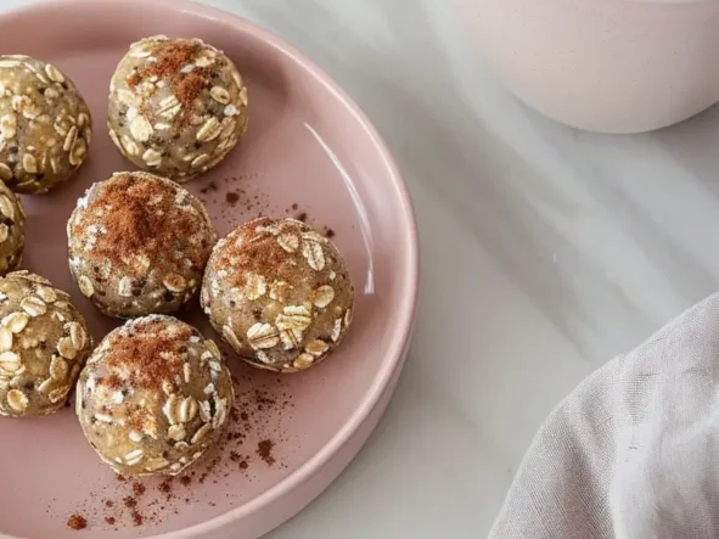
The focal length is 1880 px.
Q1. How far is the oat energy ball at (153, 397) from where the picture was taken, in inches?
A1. about 15.8 in

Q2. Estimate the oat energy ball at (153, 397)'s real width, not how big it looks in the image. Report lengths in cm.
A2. about 3.5 cm

